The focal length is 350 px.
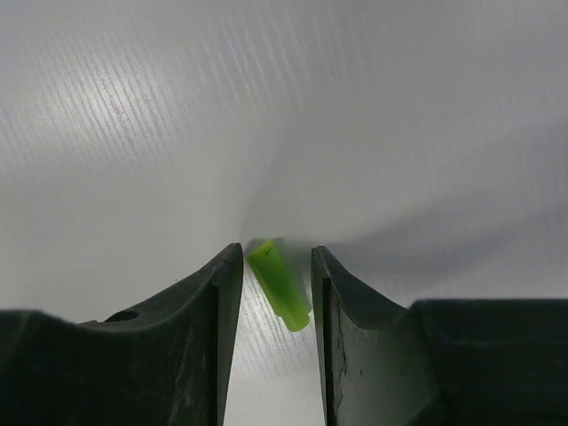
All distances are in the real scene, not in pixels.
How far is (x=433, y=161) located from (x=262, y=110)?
0.070 m

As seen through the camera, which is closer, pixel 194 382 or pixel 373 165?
pixel 194 382

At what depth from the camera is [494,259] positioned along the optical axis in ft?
0.466

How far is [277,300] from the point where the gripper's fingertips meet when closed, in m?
0.023

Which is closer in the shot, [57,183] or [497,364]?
[497,364]

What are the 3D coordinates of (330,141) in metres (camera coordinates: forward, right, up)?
(0.139, 0.016, 0.027)

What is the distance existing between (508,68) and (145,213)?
156 millimetres

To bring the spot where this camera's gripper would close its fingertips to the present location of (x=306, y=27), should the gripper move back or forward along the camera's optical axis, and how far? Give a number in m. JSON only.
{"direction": "back", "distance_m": 0.020}

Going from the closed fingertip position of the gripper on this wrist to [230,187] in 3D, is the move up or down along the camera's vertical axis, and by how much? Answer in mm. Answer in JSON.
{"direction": "up", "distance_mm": 26}

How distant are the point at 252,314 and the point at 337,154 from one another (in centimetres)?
8.2

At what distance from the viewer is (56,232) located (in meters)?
0.164

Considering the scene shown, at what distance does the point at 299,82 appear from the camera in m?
0.135

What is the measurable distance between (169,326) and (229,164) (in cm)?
9.0

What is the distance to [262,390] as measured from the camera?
0.171 metres

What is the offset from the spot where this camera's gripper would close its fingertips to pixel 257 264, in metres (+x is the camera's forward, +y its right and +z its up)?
(0.002, -0.011, -0.006)

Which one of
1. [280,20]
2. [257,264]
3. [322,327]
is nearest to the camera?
[322,327]

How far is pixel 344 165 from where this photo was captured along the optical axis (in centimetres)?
14.0

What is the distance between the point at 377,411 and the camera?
54 mm

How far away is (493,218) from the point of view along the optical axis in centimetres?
13.8

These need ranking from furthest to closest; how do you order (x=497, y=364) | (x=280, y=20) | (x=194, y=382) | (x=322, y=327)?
(x=280, y=20), (x=322, y=327), (x=194, y=382), (x=497, y=364)

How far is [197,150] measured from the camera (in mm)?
146

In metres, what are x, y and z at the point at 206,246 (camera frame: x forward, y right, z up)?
(0.156, -0.038, -0.016)

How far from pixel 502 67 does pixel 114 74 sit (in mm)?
151

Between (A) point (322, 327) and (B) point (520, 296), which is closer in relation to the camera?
(A) point (322, 327)

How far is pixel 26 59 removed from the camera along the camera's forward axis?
14.6cm

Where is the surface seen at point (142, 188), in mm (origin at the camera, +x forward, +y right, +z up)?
(153, -65, 10)

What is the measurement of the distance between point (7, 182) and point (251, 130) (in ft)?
0.392
